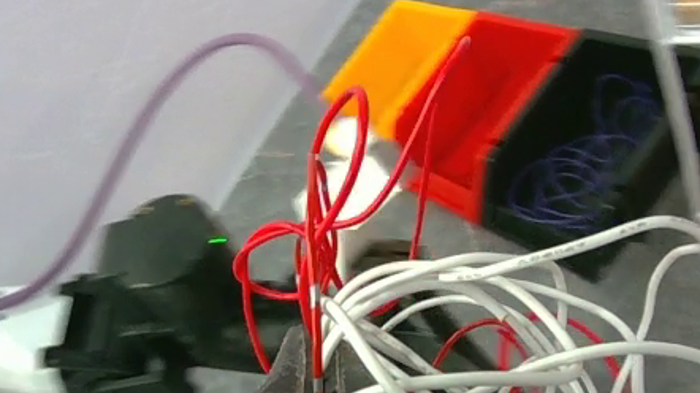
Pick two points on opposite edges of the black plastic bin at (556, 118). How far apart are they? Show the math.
True size ≈ 12.7 cm
Edge pixels: (525, 105), (656, 200)
Size in pixels = sqrt((656 - 525)^2 + (200 - 105)^2) = 162 px
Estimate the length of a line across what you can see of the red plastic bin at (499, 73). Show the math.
True size ≈ 18.1 cm
Edge pixels: (431, 198), (525, 20)
Size in pixels = sqrt((525 - 431)^2 + (198 - 20)^2) = 201 px
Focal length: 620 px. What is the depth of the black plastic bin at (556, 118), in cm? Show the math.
Depth = focal length * true size / size in pixels = 620 * 12.7 / 162 = 48.6 cm
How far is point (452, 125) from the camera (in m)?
0.634
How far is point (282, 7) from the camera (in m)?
0.888
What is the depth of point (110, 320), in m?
0.347
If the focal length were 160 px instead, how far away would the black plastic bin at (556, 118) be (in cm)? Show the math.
Depth = focal length * true size / size in pixels = 160 * 12.7 / 162 = 12.5 cm
